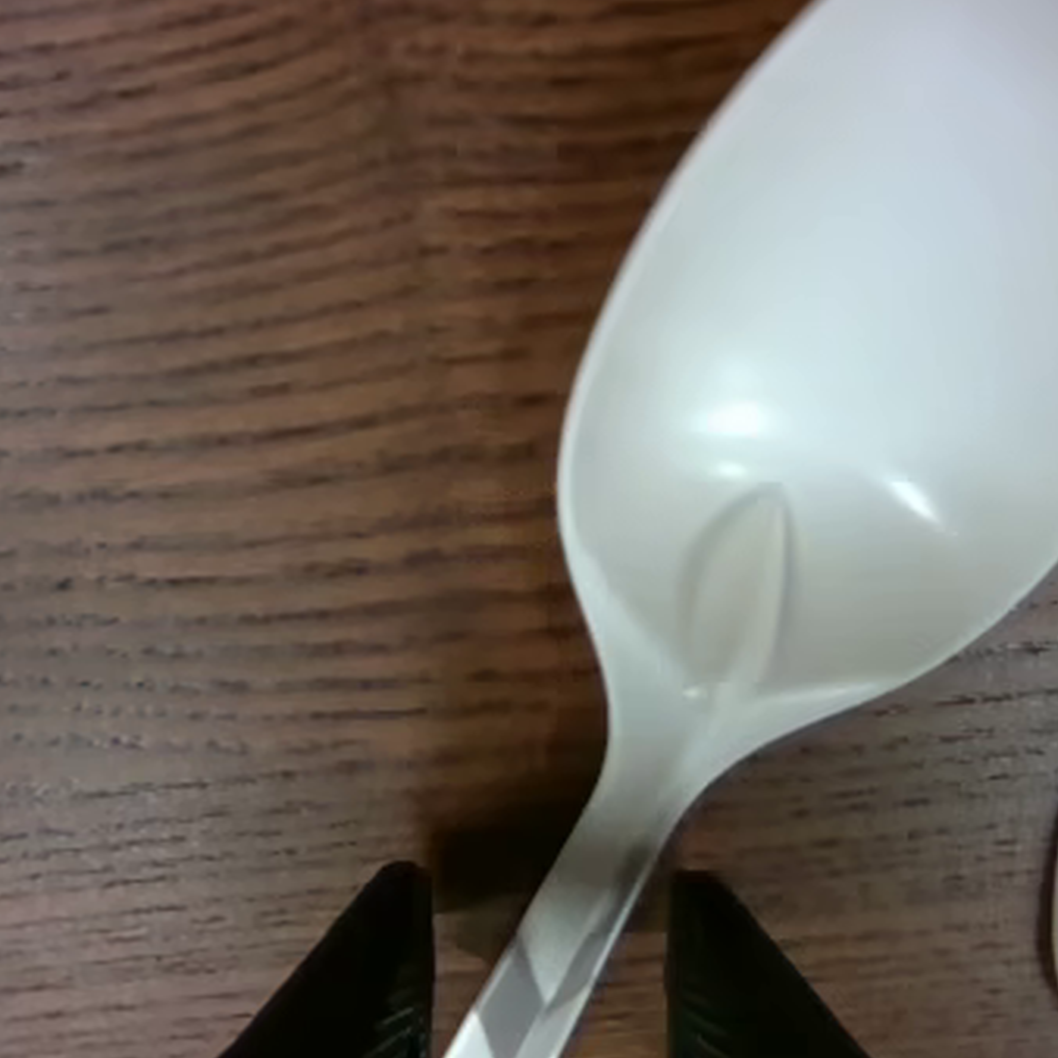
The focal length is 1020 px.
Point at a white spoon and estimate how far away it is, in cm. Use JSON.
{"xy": [921, 277], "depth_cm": 7.2}
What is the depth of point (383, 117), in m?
0.074
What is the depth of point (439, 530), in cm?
8.6
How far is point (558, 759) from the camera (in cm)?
9.5
